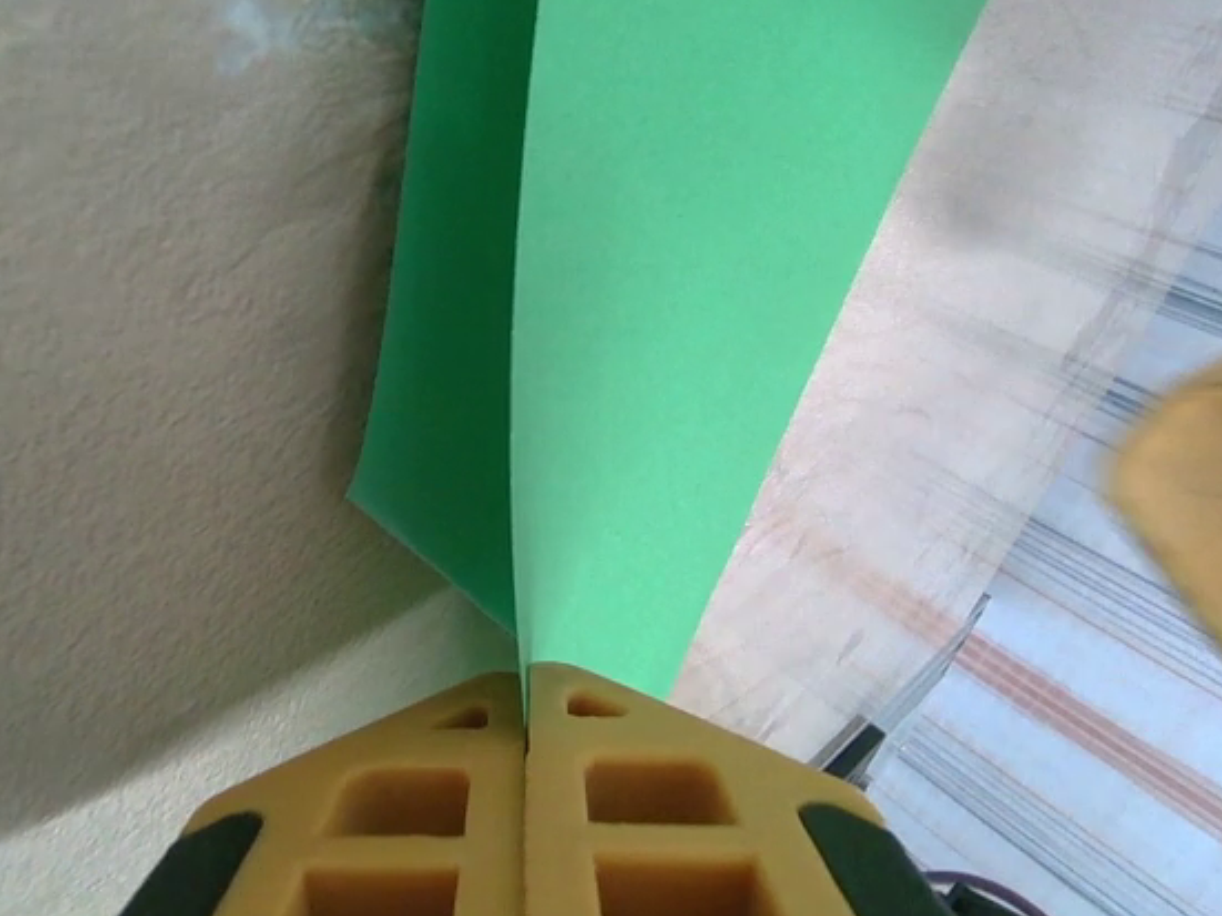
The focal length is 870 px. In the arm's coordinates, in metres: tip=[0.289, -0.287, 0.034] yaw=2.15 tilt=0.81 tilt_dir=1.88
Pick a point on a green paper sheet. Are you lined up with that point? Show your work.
Green paper sheet: at (653, 171)
Going straight down, the gripper lands at: (414, 609)
Gap right in the picture ≈ 0.030 m
Gap up in the picture ≈ 0.049 m
Picture right, in the arm's axes = (cos(yaw), sin(yaw)) = (cos(2.15), sin(2.15)) = (-0.547, 0.837)
Picture up, in the arm's axes = (-sin(yaw), cos(yaw)) = (-0.837, -0.547)
Move = gap right * picture right + gap up * picture up = 0.030 * (-0.547, 0.837) + 0.049 * (-0.837, -0.547) = (-0.057, -0.002) m
Goal = tip + move = (0.289, -0.287) + (-0.057, -0.002) = (0.232, -0.289) m
Length of the move = sqrt((-0.057)^2 + (-0.002)^2) = 0.057 m
Lined up (within 0.02 m)? 0.057 >= 0.02, so no
